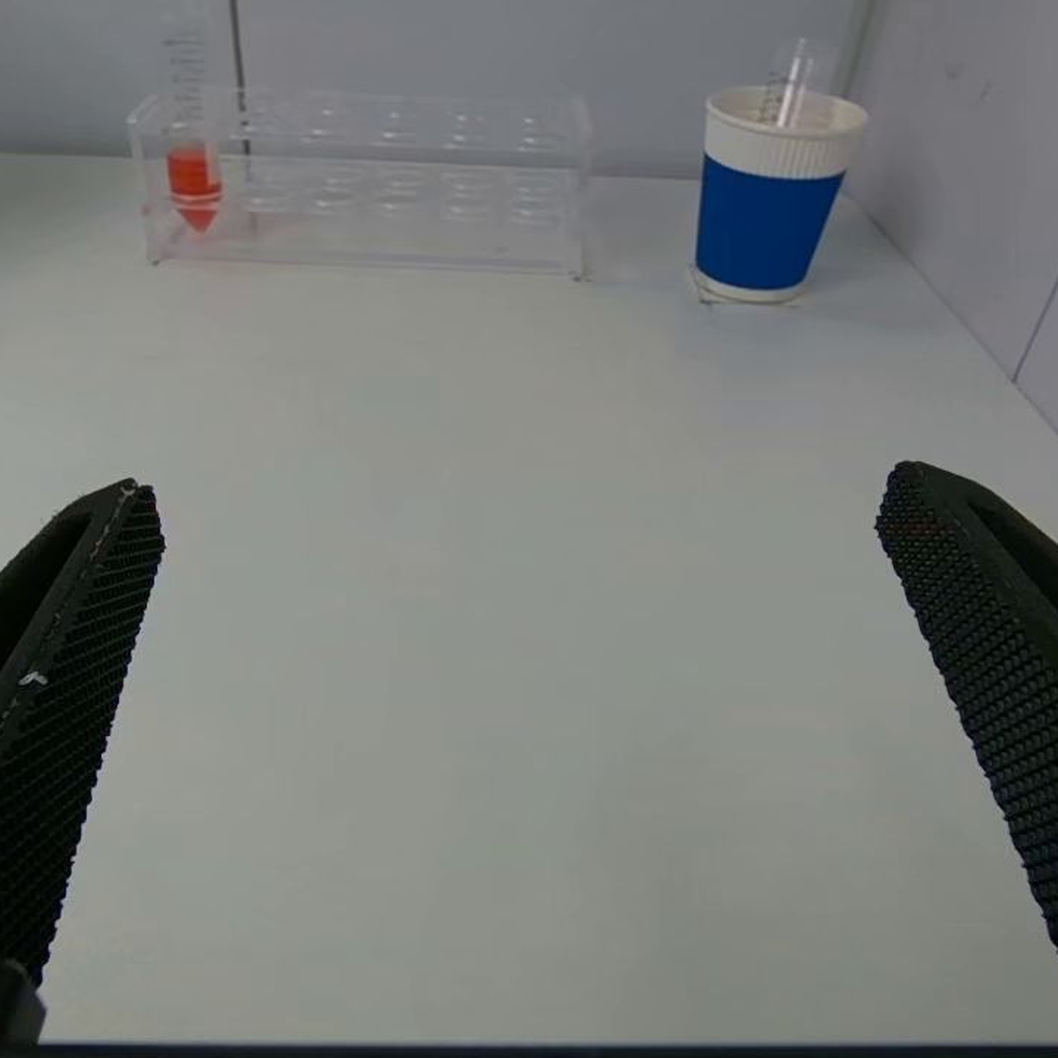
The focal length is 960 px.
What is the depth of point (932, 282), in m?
0.528
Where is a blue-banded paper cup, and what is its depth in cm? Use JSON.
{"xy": [775, 166], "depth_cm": 45.2}
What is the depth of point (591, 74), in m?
0.634
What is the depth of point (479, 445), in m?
0.389
